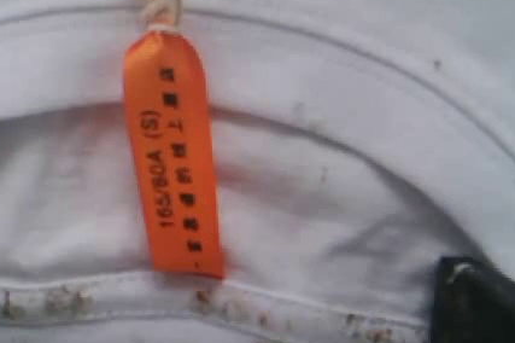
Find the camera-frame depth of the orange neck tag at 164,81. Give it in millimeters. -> The depth is 107 millimeters.
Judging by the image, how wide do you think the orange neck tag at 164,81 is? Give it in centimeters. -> It measures about 1.5 centimeters.
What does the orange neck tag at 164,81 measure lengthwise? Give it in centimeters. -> Looks like 4.8 centimeters.
